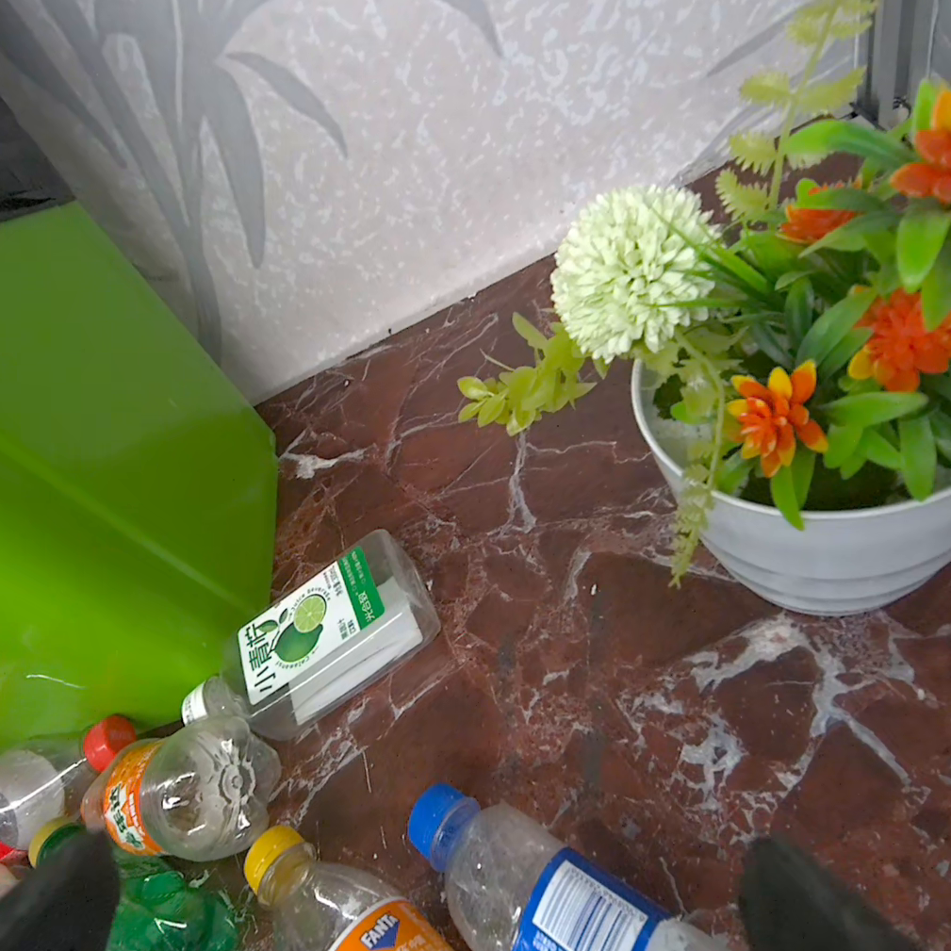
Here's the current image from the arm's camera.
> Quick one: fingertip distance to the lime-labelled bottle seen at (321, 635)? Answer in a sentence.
Distance is 275 mm.
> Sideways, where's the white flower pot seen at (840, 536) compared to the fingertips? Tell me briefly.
For the white flower pot seen at (840, 536): 135 mm right.
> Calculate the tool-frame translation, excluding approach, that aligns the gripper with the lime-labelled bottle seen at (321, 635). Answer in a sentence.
The alignment correction needed for the lime-labelled bottle seen at (321, 635) in the gripper's frame is 52 mm left and 140 mm down.
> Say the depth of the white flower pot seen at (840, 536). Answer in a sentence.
It's 201 mm away.
